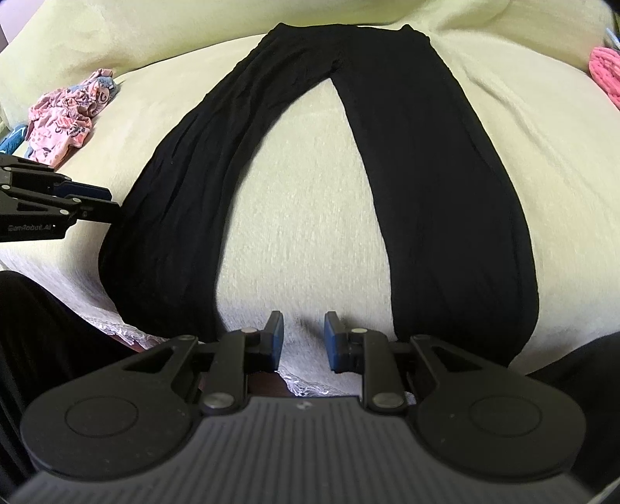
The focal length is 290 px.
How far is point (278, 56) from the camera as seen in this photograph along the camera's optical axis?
348mm

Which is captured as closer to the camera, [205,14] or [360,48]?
[360,48]

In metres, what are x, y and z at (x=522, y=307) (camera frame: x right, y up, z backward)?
(0.146, -0.039, -0.148)

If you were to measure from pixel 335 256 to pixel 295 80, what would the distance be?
0.750ft

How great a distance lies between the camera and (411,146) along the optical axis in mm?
211

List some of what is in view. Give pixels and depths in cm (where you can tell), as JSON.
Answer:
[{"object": "pink patterned garment", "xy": [66, 116]}, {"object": "seat", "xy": [302, 217], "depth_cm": 20.1}]

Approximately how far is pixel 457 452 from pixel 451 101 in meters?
0.318

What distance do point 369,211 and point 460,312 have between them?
9.2 centimetres

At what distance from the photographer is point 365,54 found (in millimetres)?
316

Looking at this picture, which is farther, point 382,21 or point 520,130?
point 382,21

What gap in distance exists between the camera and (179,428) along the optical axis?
44 millimetres

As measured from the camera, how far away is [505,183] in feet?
0.623

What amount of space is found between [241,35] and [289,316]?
2.099ft

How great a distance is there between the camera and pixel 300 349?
18.4 cm

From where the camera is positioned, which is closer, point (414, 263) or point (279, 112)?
point (414, 263)

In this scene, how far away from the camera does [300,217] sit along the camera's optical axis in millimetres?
201

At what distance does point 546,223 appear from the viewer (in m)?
0.178

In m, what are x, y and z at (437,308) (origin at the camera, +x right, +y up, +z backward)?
(0.081, -0.036, -0.158)
